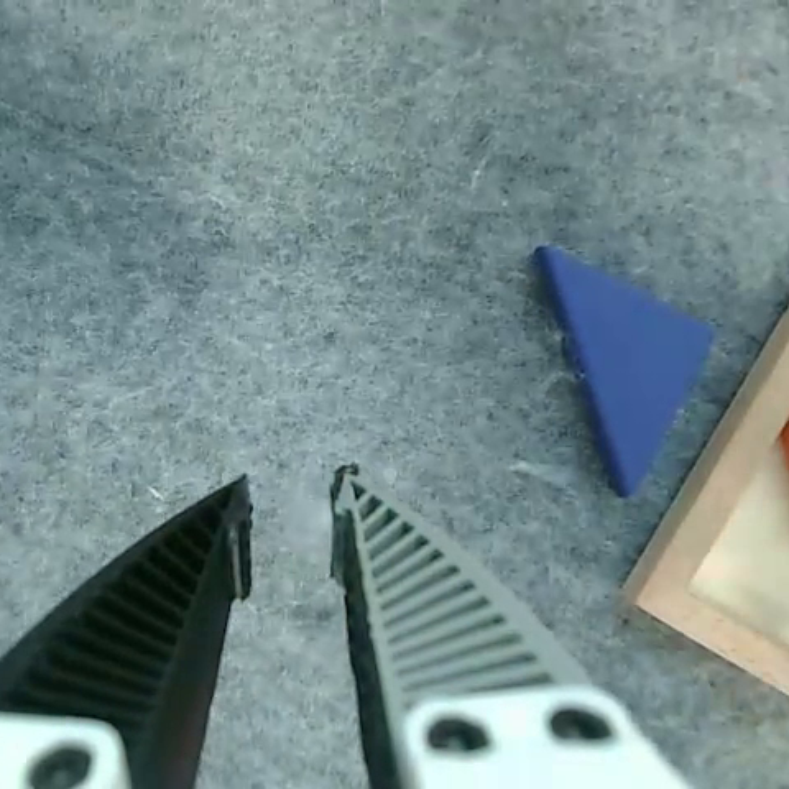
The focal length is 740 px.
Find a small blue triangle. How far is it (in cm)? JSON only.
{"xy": [638, 352], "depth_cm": 18.1}
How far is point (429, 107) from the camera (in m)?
0.19
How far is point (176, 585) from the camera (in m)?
0.10
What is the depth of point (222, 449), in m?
0.19
